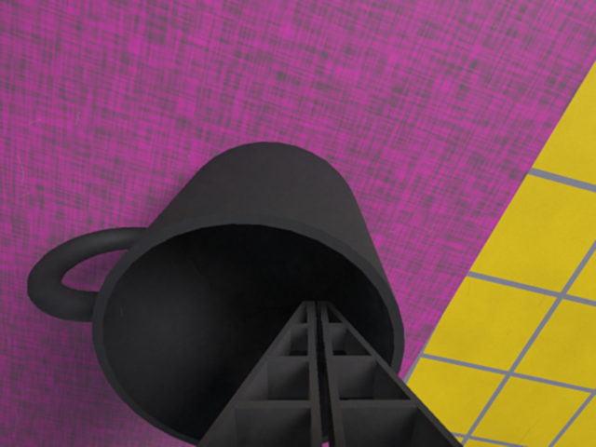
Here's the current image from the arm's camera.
Q1. whats closer to the camera the mug at (224,284) or the spot at pixel (186,320)
A1. spot at pixel (186,320)

Q2. whats closer to the camera the spot at pixel (318,175) or the spot at pixel (580,176)
A2. spot at pixel (318,175)

Q3. whats closer to the camera the spot at pixel (370,300) or the spot at pixel (291,244)
A3. spot at pixel (370,300)

